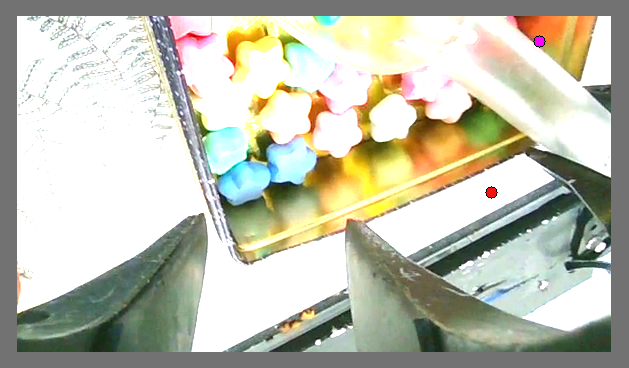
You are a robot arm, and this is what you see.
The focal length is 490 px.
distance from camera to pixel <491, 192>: 13.3 inches
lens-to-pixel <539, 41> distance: 9.2 inches
